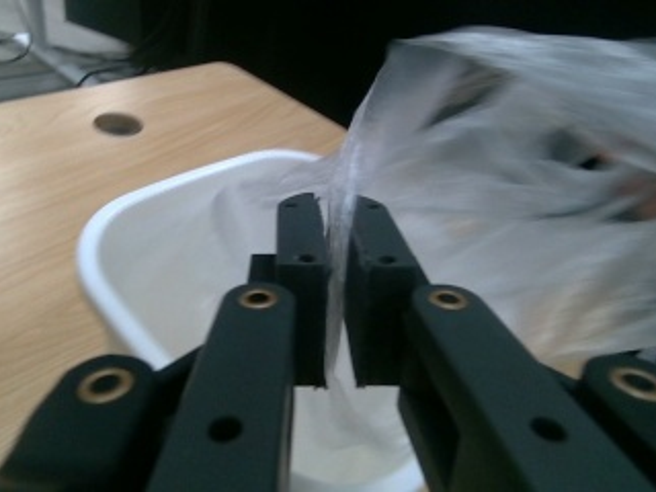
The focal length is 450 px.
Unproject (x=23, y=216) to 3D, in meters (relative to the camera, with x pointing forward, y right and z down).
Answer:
(0.328, -0.235, -0.023)

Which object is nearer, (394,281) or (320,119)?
(394,281)

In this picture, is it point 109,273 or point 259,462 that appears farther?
point 109,273

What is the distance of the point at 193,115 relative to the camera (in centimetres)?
51.3

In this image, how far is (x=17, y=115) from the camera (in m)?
0.417

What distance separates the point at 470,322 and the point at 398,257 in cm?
2.2

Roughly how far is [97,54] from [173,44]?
1.271 feet

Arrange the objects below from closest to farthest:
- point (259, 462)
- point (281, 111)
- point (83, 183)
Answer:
point (259, 462)
point (83, 183)
point (281, 111)

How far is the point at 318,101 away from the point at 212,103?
99.9 cm

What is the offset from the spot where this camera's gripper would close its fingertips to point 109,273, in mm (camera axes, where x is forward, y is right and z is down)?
(25, -66, 13)

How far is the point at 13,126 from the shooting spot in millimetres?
403

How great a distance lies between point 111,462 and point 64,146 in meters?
0.442

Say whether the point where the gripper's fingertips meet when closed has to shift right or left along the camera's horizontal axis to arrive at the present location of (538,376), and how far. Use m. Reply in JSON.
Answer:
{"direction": "right", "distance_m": 0.028}

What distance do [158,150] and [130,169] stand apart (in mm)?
46

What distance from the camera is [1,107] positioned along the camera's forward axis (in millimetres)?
418

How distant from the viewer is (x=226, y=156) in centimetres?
47.2

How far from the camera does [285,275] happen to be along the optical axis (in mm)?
84

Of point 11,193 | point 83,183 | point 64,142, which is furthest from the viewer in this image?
point 64,142

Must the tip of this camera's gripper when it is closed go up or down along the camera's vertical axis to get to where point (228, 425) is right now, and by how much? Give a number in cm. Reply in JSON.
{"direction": "down", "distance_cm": 2.5}

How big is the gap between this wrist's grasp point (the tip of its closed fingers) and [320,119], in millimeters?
519

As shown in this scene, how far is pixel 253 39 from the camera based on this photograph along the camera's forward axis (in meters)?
1.539

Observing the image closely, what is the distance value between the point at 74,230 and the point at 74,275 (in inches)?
1.92

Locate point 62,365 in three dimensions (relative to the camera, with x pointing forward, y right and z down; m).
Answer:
(0.254, -0.158, 0.071)

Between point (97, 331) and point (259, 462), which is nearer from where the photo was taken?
point (259, 462)

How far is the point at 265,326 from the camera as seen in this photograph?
66mm

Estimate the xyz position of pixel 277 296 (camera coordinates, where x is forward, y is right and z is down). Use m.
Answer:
(0.075, -0.009, 0.008)

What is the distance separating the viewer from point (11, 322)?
26.3cm
